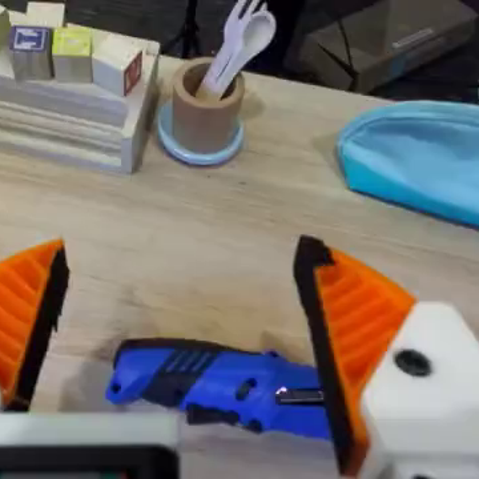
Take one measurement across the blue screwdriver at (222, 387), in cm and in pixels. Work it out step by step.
Real span ≈ 4.7 cm
Opposite edges: (218, 422), (228, 348)
Span in the image = √((228 − 218)² + (422 − 348)²) = 75 px
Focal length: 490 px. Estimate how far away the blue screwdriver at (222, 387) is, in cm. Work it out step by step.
Depth = focal length × real span ÷ span in the image = 490 × 4.7 ÷ 75 = 30.7 cm
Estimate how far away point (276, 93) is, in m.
0.49
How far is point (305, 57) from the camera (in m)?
1.69
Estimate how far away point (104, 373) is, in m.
0.35
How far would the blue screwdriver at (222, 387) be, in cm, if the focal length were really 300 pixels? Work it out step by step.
Depth = focal length × real span ÷ span in the image = 300 × 4.7 ÷ 75 = 18.8 cm
